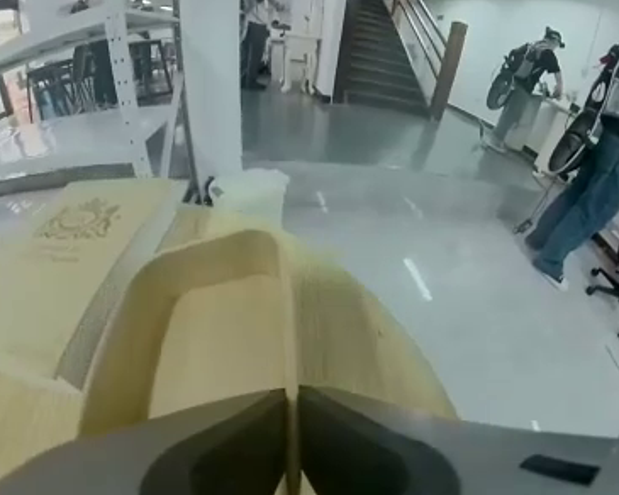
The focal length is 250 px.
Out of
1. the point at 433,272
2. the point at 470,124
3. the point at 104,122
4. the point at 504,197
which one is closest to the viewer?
the point at 104,122

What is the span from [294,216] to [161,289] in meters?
1.429

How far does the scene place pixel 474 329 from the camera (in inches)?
42.19

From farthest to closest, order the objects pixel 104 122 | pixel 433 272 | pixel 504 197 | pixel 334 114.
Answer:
pixel 334 114 → pixel 504 197 → pixel 433 272 → pixel 104 122

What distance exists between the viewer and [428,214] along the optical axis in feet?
5.774

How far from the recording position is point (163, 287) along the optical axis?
0.141m

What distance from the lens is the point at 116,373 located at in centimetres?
10.9

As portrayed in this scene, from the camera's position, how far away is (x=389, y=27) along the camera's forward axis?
345.3 cm

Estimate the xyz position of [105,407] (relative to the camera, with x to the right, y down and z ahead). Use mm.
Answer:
(-108, 85, 98)

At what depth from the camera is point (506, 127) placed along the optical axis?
8.821 ft

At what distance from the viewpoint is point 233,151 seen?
4.230ft

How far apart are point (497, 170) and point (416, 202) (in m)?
1.033

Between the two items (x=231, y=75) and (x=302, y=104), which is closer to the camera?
(x=231, y=75)

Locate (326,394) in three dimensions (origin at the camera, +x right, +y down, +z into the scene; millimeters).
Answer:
(6, 46, 73)

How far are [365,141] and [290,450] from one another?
2.049 metres

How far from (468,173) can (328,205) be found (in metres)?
1.113

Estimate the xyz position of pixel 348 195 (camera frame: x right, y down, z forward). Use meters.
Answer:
(0.255, -0.338, 1.636)

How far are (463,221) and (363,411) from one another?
2.074 m

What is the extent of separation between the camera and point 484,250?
5.049ft

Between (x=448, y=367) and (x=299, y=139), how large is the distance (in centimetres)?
162.3

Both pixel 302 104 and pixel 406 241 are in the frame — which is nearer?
pixel 406 241

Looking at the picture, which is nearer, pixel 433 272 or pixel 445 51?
pixel 433 272

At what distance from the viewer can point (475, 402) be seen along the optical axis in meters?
0.814
